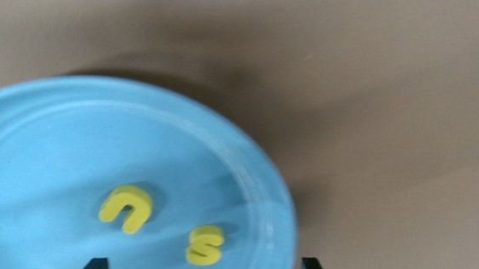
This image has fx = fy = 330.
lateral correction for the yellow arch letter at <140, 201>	left
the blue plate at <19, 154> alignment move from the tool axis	9.3 cm left and 5.5 cm up
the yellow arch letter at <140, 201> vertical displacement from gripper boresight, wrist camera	2.8 cm up
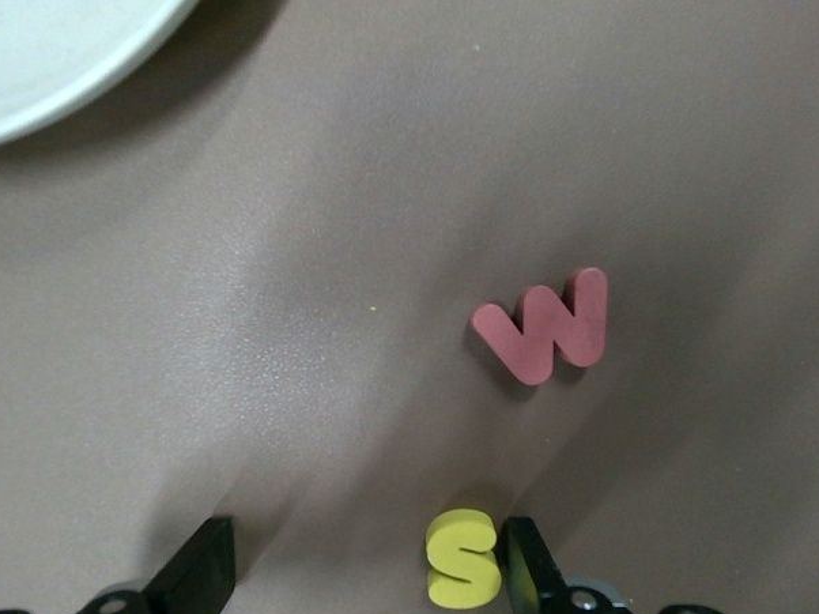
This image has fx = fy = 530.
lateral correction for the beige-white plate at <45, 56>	left
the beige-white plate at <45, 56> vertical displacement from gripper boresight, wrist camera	13.0 cm up
